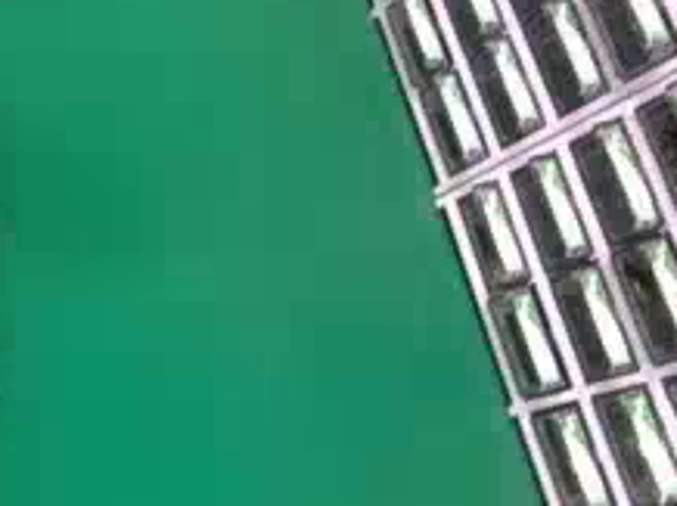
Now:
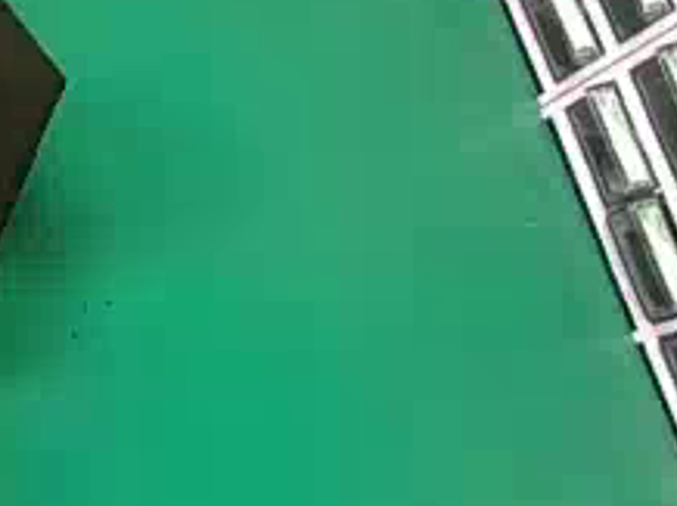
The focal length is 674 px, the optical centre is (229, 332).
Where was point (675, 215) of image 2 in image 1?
[544, 304]
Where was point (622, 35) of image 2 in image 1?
[504, 141]
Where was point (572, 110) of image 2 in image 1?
[463, 202]
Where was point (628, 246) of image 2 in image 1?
[507, 327]
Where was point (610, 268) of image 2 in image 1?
[491, 346]
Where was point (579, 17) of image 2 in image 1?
[469, 121]
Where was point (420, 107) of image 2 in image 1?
[324, 195]
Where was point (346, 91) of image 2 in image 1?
[254, 179]
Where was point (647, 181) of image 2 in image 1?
[522, 272]
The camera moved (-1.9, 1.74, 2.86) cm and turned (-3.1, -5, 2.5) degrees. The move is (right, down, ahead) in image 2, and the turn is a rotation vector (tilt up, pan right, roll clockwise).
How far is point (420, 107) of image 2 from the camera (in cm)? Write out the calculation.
Match in image 1: (324, 195)
Lens distortion: small
Corrected for the turn = (324, 195) rotated by (3.1, 5, -2.5) degrees = (379, 149)
Shift in y = 149 - 107 = 42 px
Pixels from centre = 149 - 332 = -183 px
Depth = (focal length * move down - pixels from centre * move ahead) / shift = (674 * 1.74 - (-183) * 2.86) / 42 = (1172.76 - (-523.38)) / 42 = 1696.14 / 42 = 40.4 cm
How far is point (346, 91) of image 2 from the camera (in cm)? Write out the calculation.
Match in image 1: (254, 179)
Lens distortion: small
Corrected for the turn = (254, 179) rotated by (3.1, 5, -2.5) degrees = (306, 137)
Shift in y = 137 - 91 = 46 px
Pixels from centre = 137 - 332 = -195 px
Depth = (focal length * move down - pixels from centre * move ahead) / shift = (674 * 1.74 - (-195) * 2.86) / 46 = (1172.76 - (-557.7)) / 46 = 1730.46 / 46 = 37.6 cm
